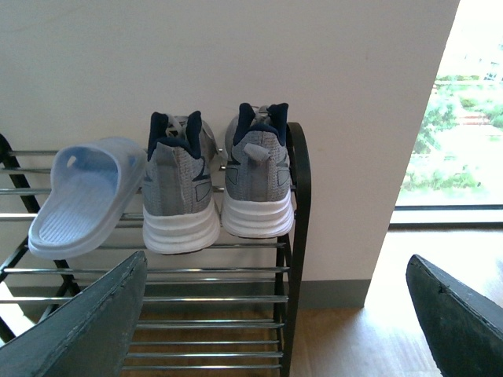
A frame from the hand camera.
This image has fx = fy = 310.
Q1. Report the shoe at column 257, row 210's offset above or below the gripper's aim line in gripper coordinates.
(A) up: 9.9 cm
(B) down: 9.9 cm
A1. (B) down: 9.9 cm

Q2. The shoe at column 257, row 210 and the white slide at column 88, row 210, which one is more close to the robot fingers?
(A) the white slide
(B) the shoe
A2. (B) the shoe

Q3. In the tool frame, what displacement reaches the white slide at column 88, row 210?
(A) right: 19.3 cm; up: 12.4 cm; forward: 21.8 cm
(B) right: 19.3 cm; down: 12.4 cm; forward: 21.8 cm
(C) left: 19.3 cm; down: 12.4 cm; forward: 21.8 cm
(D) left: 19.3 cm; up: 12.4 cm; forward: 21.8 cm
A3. (C) left: 19.3 cm; down: 12.4 cm; forward: 21.8 cm

